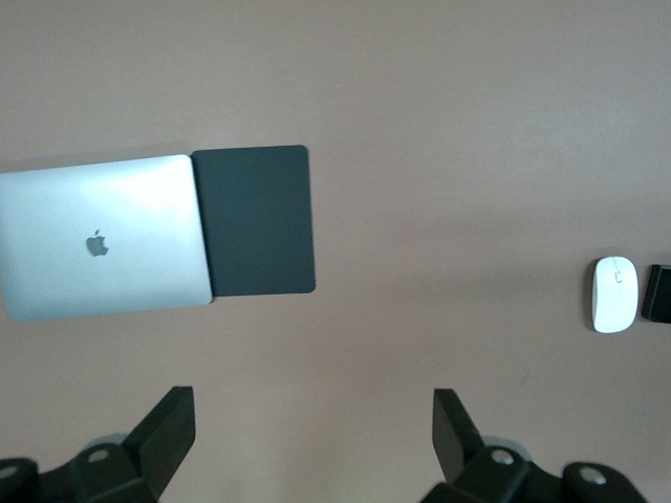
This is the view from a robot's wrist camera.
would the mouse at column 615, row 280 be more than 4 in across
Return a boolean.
False
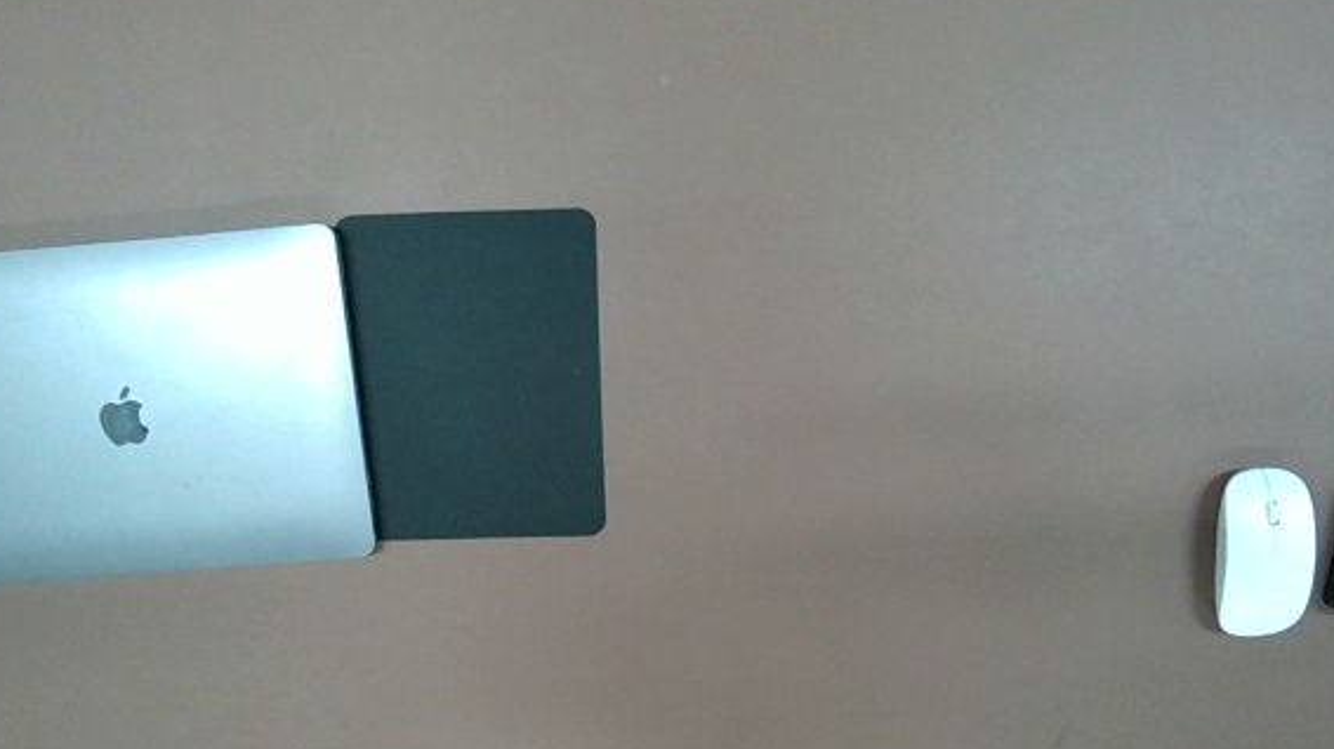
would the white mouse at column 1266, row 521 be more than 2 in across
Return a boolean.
True
